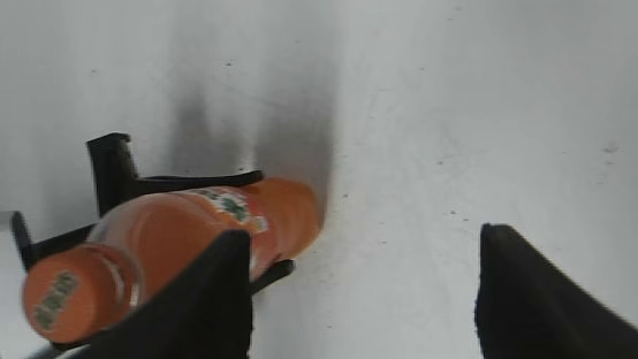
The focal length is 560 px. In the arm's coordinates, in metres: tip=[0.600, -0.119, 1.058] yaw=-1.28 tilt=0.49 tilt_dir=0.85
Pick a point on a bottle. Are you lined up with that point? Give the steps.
Bottle: at (173, 238)
Where the gripper would land: (466, 182)
Error right in the picture ≈ -0.106 m
Error up in the picture ≈ -0.011 m
Picture right, in the arm's axes = (cos(yaw), sin(yaw)) = (cos(-1.28), sin(-1.28)) = (0.287, -0.958)
Picture up, in the arm's axes = (-sin(yaw), cos(yaw)) = (0.958, 0.287)
Move = error right · picture right + error up · picture up = -0.106 · (0.287, -0.958) + (-0.011) · (0.958, 0.287) = (-0.041, 0.098) m
Goal = tip + move = (0.600, -0.119) + (-0.041, 0.098) = (0.559, -0.021) m
Distance to move = √((-0.041)² + 0.098²) = 0.106 m
Lined up (within 0.02 m)? 0.106 ≥ 0.02, so no
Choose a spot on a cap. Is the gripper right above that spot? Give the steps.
Cap: at (65, 297)
Where the gripper would land: (466, 182)
Error right in the picture ≈ -0.113 m
Error up in the picture ≈ -0.022 m
Picture right, in the arm's axes = (cos(yaw), sin(yaw)) = (cos(-1.28), sin(-1.28)) = (0.287, -0.958)
Picture up, in the arm's axes = (-sin(yaw), cos(yaw)) = (0.958, 0.287)
Move = error right · picture right + error up · picture up = -0.113 · (0.287, -0.958) + (-0.022) · (0.958, 0.287) = (-0.054, 0.102) m
Goal = tip + move = (0.600, -0.119) + (-0.054, 0.102) = (0.546, -0.017) m
Distance to move = √((-0.054)² + 0.102²) = 0.115 m
Lined up (within 0.02 m)? 0.115 ≥ 0.02, so no
